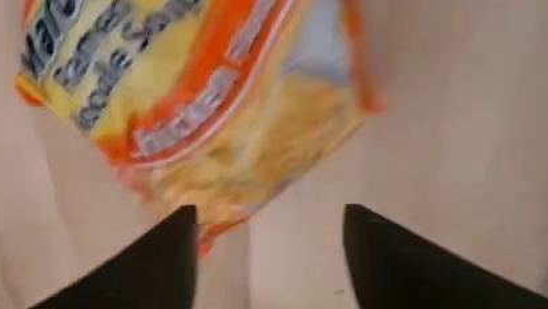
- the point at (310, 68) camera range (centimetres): 11.5
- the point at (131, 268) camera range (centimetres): 7.0
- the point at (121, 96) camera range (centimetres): 11.4
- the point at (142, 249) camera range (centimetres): 7.8
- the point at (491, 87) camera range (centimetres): 15.9
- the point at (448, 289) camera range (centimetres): 6.7
